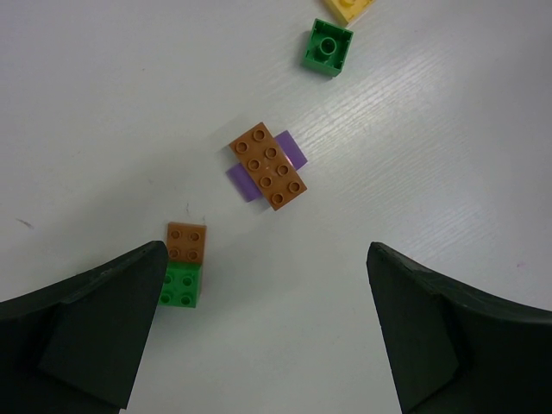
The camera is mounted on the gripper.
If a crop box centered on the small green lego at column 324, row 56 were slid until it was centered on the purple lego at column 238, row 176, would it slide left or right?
left

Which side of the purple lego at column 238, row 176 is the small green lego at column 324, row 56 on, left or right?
right

